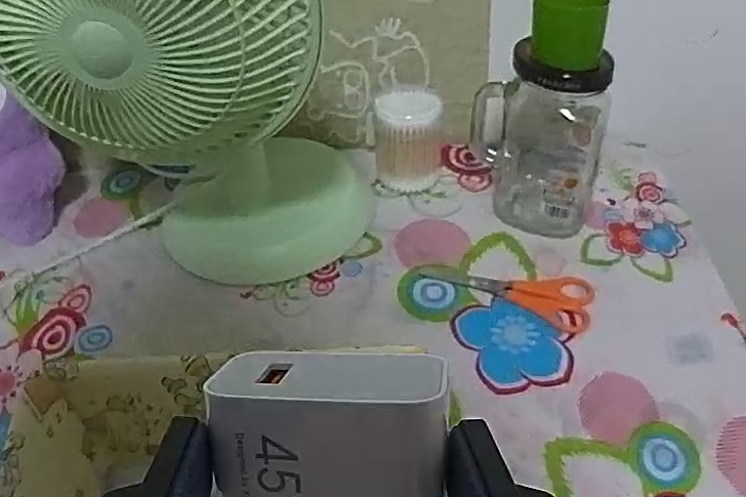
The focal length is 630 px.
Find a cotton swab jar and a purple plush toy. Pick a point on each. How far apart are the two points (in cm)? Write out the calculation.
Cotton swab jar: pixel (405, 112), depth ≈ 48.3 cm
Purple plush toy: pixel (1, 159), depth ≈ 47.7 cm
Offset in the image plane ≈ 33.8 cm
Depth offset = 48.3 - 47.7 = 0.6 cm
Straight-line distance = sqrt(offset in the image plane^2 + depth offset^2) = sqrt(33.8^2 + 0.6^2) = 33.8 cm
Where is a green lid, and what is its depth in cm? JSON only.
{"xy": [570, 15], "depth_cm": 35.3}
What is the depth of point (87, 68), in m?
0.30
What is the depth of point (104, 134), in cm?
35.0
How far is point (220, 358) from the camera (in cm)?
28.7
